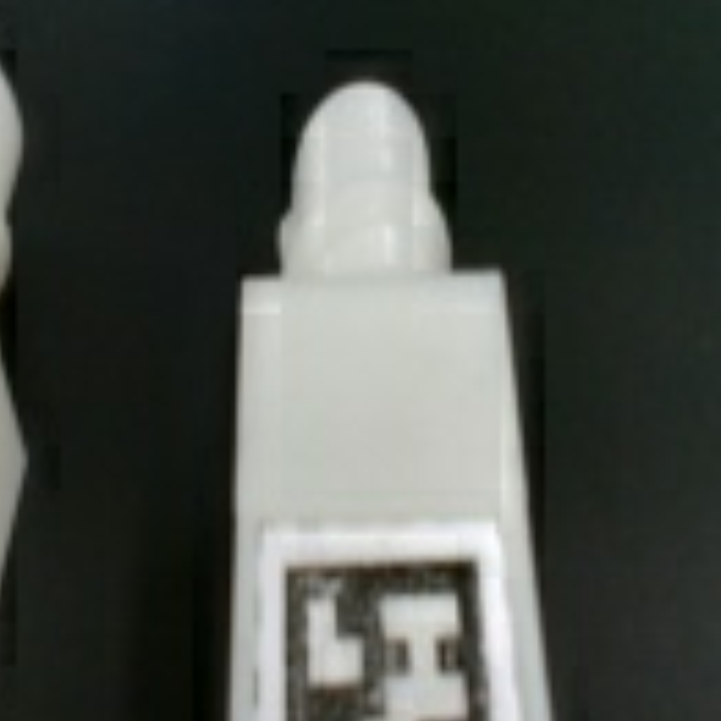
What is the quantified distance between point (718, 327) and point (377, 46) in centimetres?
6.4

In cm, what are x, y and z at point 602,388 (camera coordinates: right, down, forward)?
(3.7, 0.2, 13.4)

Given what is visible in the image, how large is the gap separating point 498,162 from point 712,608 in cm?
5.4

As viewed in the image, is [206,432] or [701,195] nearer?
[206,432]

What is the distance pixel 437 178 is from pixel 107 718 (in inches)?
2.89

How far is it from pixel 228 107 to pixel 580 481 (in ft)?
0.231

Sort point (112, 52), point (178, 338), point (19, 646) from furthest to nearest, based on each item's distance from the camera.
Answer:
point (112, 52) > point (178, 338) > point (19, 646)

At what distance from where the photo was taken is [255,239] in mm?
142

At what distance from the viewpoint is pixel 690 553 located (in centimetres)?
12.4

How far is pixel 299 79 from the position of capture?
0.512 feet

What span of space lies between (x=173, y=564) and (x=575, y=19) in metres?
0.096

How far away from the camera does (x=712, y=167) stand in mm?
152

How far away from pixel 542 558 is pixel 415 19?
6.8cm

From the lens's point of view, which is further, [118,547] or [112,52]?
[112,52]

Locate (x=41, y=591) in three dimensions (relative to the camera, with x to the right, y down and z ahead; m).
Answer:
(-0.043, 0.018, 0.117)

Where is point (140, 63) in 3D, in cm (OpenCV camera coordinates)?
(-4.0, -3.0, 15.6)

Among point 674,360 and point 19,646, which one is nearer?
point 19,646

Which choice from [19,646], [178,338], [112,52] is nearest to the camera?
[19,646]

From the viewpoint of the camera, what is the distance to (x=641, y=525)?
0.125 meters

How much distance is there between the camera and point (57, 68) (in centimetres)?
15.5

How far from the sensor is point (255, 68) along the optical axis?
0.515 feet

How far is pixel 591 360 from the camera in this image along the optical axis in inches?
5.34

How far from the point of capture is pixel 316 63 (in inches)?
6.22
